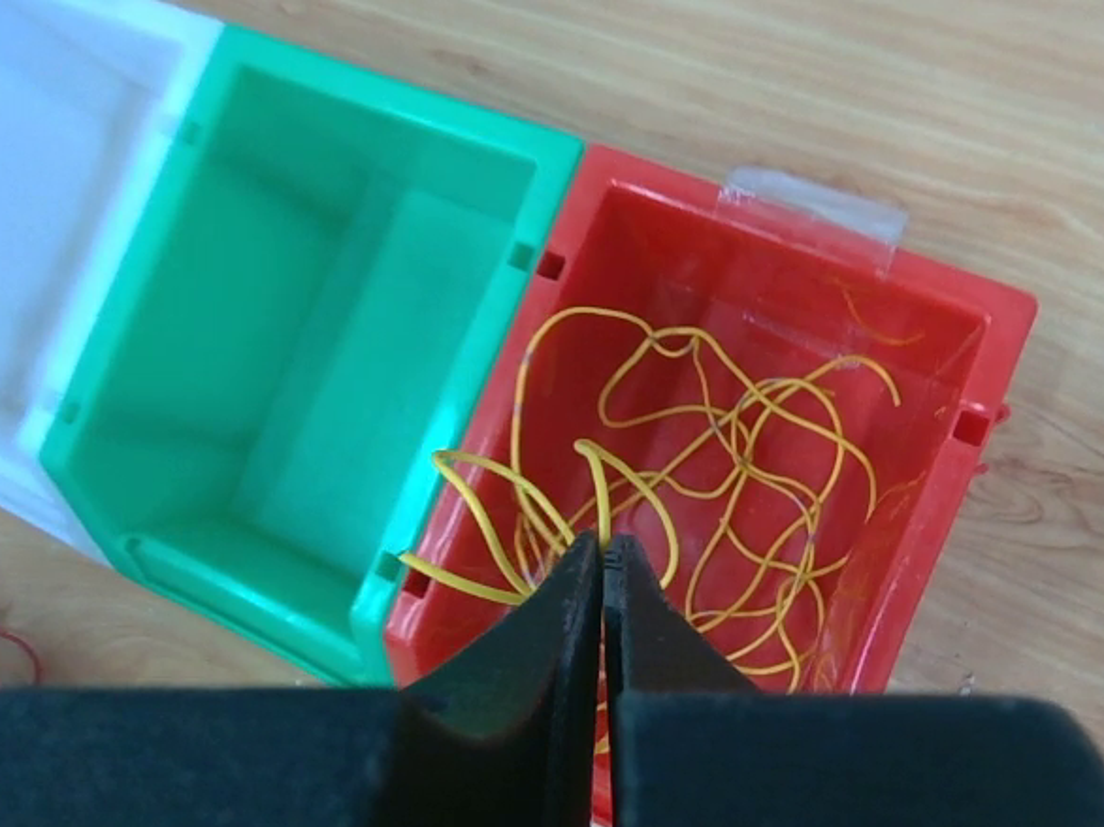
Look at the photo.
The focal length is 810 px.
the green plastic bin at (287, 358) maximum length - 18.0 cm.
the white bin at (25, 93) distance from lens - 29.0 cm.
